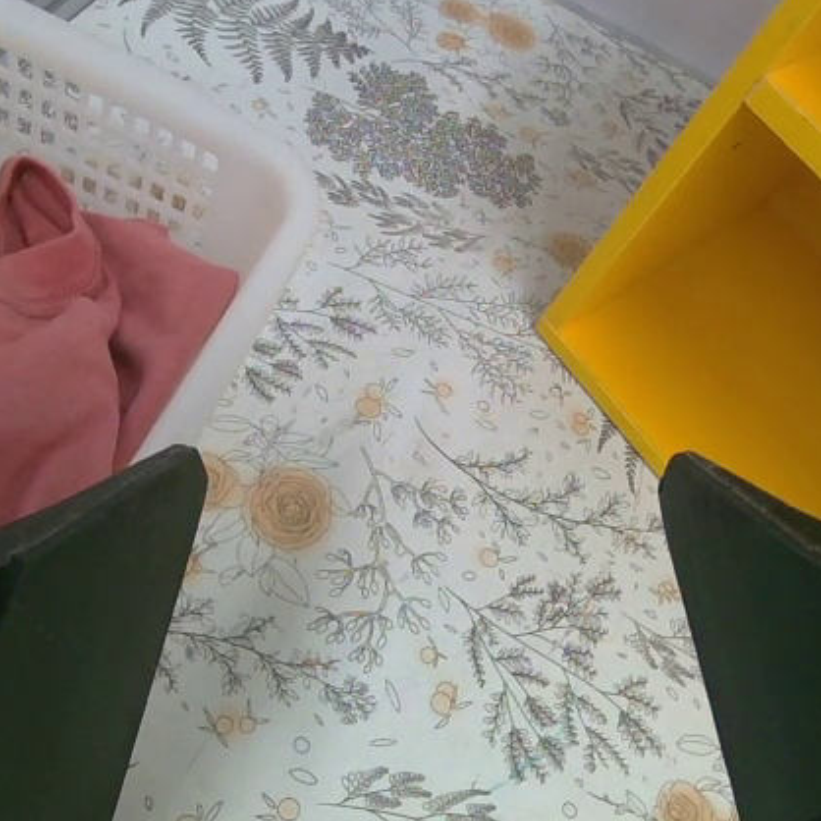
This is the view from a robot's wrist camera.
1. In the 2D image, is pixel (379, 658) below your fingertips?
Yes.
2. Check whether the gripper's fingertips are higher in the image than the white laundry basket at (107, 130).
No.
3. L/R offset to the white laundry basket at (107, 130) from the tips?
About 13.4cm left.
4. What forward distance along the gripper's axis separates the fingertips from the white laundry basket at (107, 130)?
The white laundry basket at (107, 130) is 19.7cm ahead.
